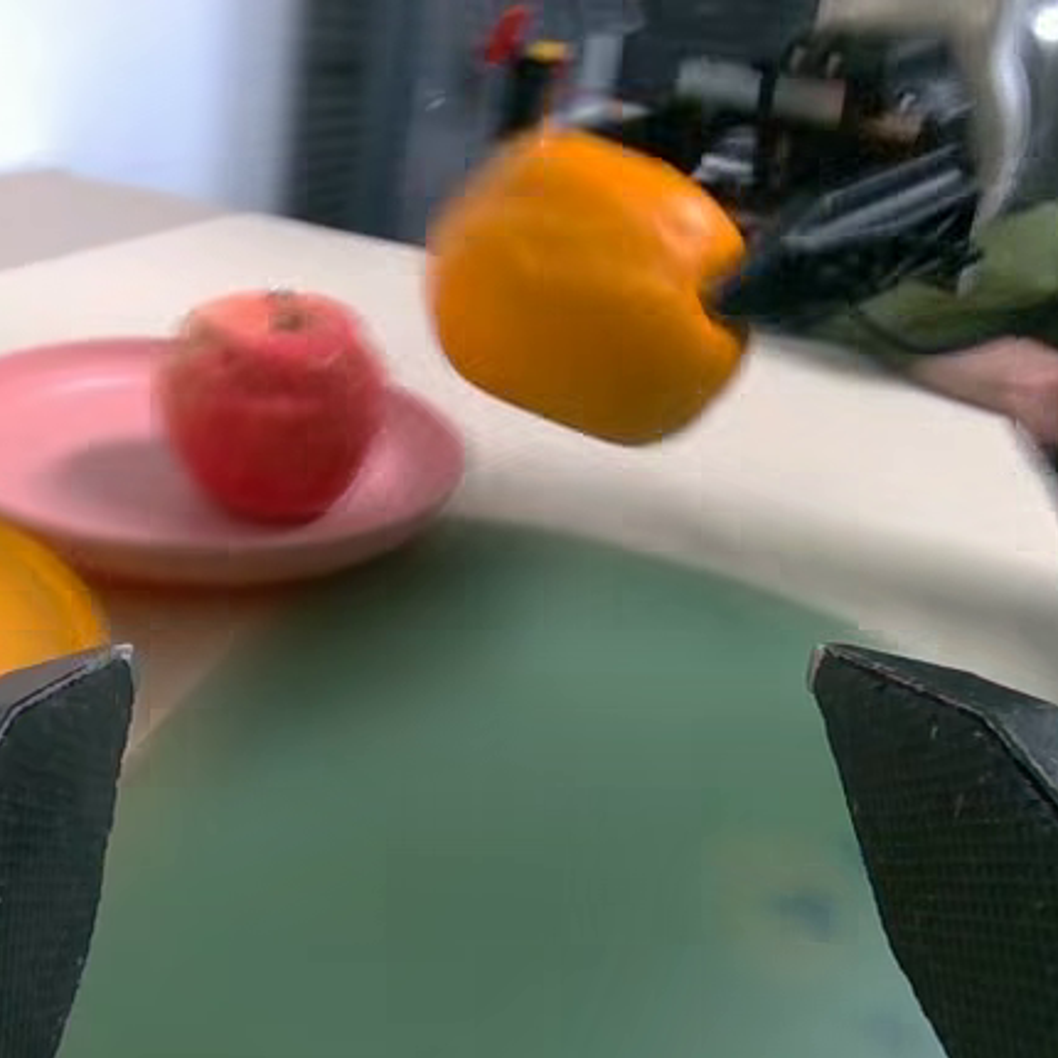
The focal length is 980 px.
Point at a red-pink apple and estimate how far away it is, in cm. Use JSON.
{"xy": [269, 397], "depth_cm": 30.5}
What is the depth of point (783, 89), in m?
0.24
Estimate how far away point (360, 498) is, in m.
0.35
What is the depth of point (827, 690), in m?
0.10
